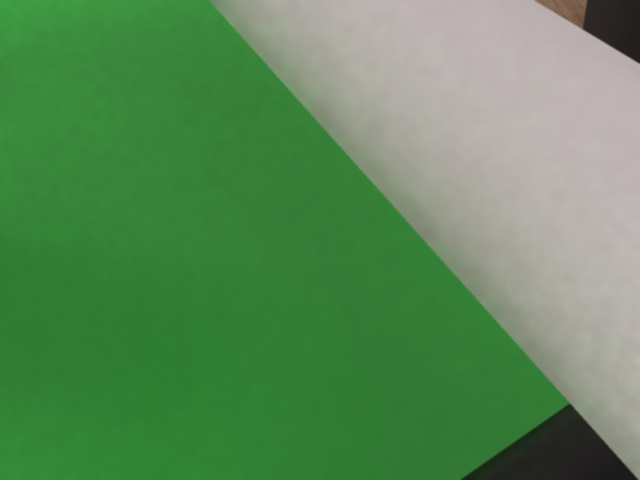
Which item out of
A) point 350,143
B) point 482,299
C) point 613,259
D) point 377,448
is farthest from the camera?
point 377,448

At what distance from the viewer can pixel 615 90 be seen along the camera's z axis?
0.189 m

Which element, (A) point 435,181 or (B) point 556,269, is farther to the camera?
(A) point 435,181

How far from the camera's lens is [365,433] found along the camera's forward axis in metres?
0.450

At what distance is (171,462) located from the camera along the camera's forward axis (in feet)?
1.443

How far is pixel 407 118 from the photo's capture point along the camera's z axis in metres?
0.217

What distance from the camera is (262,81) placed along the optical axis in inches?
27.49

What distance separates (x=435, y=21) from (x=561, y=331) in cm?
8.5

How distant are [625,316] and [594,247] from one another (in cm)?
1.4

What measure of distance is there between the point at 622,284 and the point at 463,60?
7.0 cm

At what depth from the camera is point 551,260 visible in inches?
6.83

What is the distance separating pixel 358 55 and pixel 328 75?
0.048 ft

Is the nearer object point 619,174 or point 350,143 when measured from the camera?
point 619,174

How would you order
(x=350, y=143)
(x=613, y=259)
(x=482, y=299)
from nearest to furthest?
(x=613, y=259) < (x=482, y=299) < (x=350, y=143)

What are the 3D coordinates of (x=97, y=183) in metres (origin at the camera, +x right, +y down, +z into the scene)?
(-0.134, -0.034, 0.607)

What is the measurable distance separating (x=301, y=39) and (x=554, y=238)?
11.5 centimetres

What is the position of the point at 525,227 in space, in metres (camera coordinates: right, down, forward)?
(0.037, -0.002, 0.181)

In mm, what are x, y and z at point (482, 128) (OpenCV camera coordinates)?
(32, -22, 197)

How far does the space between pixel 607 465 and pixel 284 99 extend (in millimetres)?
501

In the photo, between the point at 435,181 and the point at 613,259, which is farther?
the point at 435,181

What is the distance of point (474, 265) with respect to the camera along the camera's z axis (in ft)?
0.647

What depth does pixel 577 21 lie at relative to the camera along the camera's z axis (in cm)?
265.9

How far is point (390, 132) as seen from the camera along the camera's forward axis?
22.4cm
